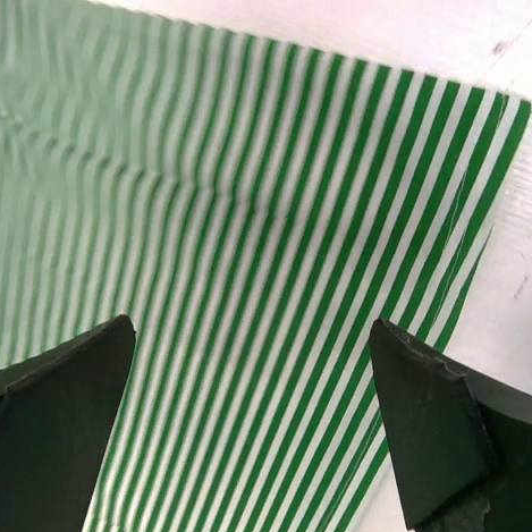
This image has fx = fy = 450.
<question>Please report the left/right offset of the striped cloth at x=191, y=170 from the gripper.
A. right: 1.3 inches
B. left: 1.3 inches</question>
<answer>B</answer>
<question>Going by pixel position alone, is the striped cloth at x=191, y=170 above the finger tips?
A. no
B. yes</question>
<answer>B</answer>
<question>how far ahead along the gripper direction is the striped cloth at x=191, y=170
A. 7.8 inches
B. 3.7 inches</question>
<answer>B</answer>
